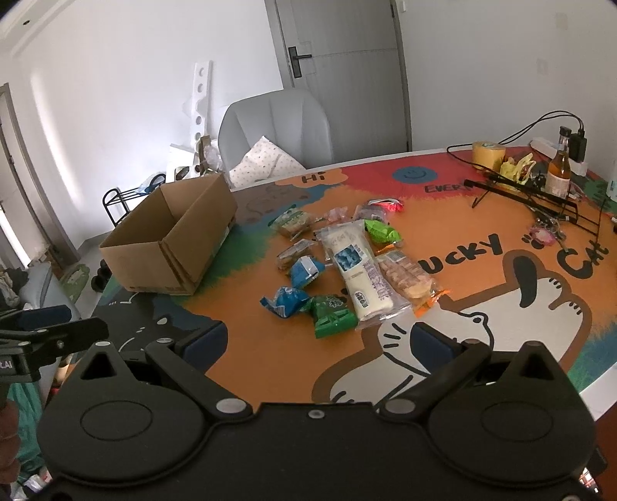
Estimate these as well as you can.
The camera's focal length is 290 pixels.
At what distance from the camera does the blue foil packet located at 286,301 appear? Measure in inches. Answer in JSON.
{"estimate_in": 12.2}
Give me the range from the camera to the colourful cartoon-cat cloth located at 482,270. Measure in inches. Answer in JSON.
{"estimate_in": 12.7}
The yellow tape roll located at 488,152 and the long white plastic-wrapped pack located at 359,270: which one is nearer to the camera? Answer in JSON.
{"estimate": "long white plastic-wrapped pack"}
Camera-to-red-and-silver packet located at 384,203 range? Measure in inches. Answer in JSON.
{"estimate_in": 17.8}
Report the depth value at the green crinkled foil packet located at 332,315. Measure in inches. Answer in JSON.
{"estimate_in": 11.1}
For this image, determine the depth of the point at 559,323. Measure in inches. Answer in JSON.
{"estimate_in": 9.1}
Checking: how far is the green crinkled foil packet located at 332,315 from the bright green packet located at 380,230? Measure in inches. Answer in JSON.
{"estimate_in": 5.9}
